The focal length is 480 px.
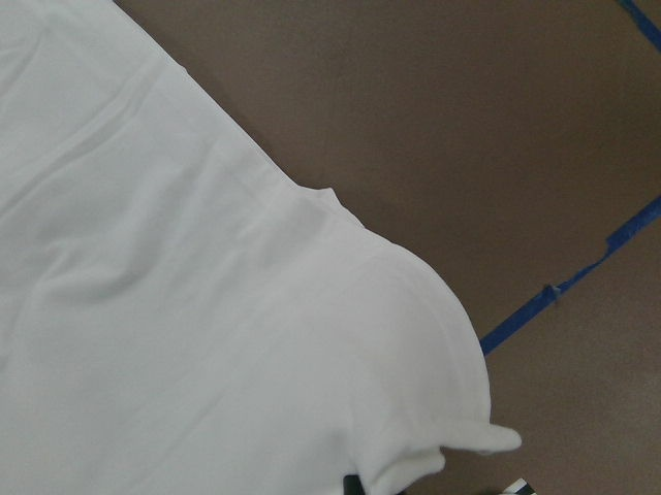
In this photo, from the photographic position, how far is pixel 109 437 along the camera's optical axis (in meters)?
0.330

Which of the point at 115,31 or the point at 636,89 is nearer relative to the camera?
the point at 636,89

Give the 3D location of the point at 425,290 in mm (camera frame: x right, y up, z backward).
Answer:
(58, -28, -300)

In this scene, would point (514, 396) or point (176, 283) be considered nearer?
point (514, 396)

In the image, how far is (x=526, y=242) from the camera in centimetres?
31.7

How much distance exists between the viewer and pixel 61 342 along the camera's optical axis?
0.337 m

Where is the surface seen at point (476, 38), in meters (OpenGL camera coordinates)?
(0.100, 0.143, -0.329)

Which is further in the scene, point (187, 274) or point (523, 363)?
point (187, 274)

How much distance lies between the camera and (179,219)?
0.327 metres

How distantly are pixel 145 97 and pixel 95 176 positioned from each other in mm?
66

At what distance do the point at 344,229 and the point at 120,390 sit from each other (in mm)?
193

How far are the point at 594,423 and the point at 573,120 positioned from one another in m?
0.200

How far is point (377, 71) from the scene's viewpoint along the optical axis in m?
0.332

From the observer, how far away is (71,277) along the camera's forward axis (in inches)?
12.88

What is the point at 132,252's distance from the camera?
325 millimetres

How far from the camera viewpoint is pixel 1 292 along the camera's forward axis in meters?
0.332

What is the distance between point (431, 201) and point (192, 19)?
8.46 inches

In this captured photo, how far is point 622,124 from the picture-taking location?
0.319 m

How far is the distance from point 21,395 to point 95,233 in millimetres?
128

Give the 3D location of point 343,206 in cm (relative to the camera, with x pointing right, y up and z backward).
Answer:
(0.8, 2.7, -32.7)

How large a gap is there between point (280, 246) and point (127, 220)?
106 mm
